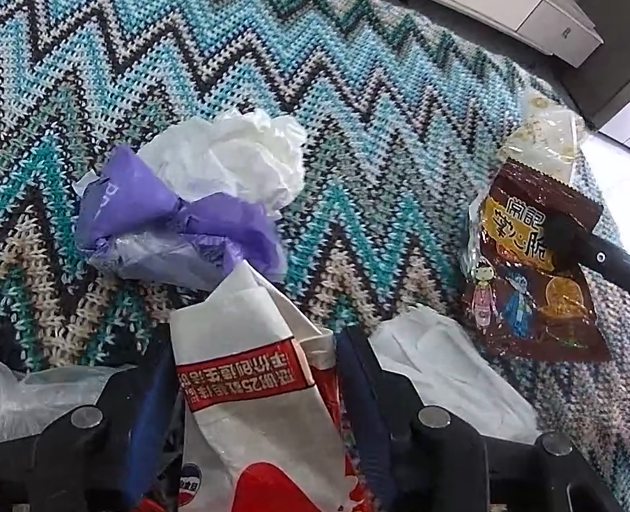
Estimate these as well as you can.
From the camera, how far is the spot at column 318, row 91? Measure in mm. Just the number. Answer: 227
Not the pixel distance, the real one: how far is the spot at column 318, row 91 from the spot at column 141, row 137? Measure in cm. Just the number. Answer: 10.6
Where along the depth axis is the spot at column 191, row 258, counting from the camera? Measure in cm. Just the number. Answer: 12.4
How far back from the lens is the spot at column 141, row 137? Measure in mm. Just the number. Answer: 165
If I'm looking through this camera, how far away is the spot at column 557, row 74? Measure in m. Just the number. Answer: 1.896
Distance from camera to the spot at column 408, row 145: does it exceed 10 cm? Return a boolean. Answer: true
